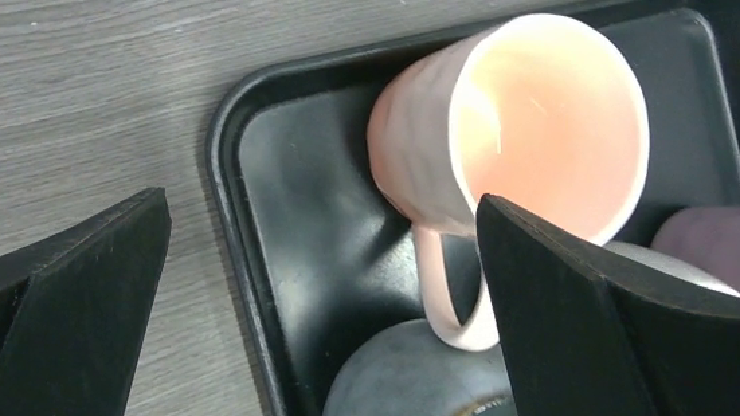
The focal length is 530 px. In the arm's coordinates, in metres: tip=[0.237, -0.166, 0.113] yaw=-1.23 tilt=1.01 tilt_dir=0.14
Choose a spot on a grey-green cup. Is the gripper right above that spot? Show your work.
Grey-green cup: at (414, 397)
Where the gripper would land: (257, 196)
Error right in the image ≈ 0.040 m
Error up in the image ≈ -0.066 m
Image right, in the arm's axes = (cos(yaw), sin(yaw)) = (cos(-1.23), sin(-1.23)) = (0.334, -0.942)
Image up, in the arm's axes = (-sin(yaw), cos(yaw)) = (0.942, 0.334)
Move = error right × image right + error up × image up = 0.040 × (0.334, -0.942) + (-0.066) × (0.942, 0.334) = (-0.049, -0.060) m
Goal = tip + move = (0.237, -0.166) + (-0.049, -0.060) = (0.188, -0.226) m
Length of the move = √((-0.049)² + (-0.060)²) = 0.077 m
Lined up (within 0.02 m)? 0.077 ≥ 0.02, so no
